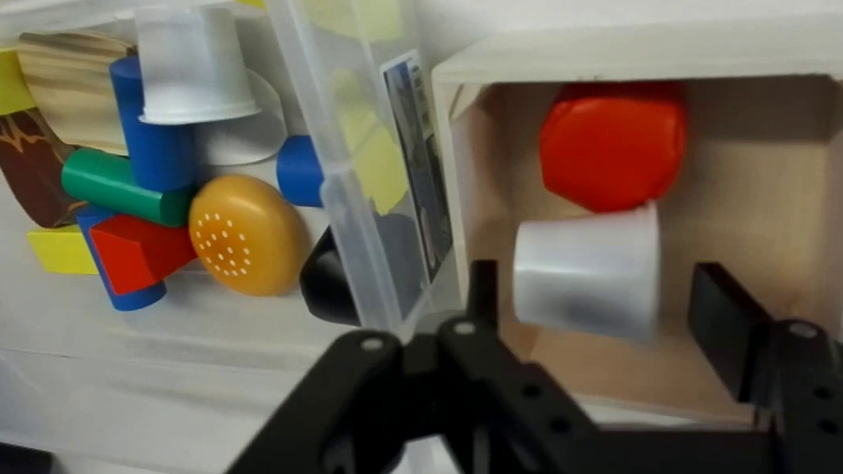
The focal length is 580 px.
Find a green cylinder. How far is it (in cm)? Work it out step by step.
Location: (124, 184)
Opposite edges: (64, 166), (188, 207)
Size in the image = √((188 − 64)² + (207 − 166)²) = 131 px
True size ≈ 6.7 cm
Distance from the camera = focal length × true size ÷ size in the image = 580 × 6.7 ÷ 131 = 29.7 cm
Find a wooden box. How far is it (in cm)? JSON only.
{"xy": [665, 48], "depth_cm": 18.7}
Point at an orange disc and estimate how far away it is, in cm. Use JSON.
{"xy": [248, 234], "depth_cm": 29.8}
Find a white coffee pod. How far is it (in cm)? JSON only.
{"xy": [584, 274], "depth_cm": 19.9}
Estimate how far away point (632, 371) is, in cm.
24.6
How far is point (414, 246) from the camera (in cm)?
19.8
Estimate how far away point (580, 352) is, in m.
0.259
